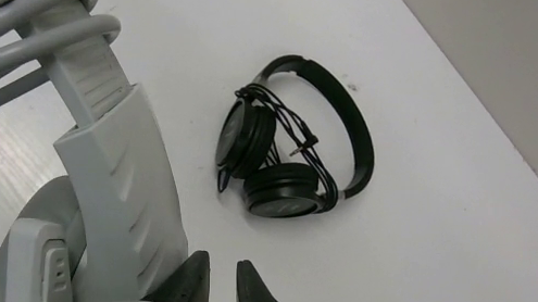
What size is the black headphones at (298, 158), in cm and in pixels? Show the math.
Physical size ≈ 13.3 cm
Opposite edges: (240, 90), (336, 202)
Size in the image = √((336 − 240)² + (202 − 90)²) = 148 px
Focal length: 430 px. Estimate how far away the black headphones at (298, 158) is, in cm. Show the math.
Distance from the camera = focal length × physical size ÷ size in the image = 430 × 13.3 ÷ 148 = 38.6 cm
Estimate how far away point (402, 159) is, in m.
0.48
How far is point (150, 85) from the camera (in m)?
0.41
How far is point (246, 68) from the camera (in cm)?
43.9
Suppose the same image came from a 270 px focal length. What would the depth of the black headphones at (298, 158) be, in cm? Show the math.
Distance from the camera = focal length × physical size ÷ size in the image = 270 × 13.3 ÷ 148 = 24.3 cm
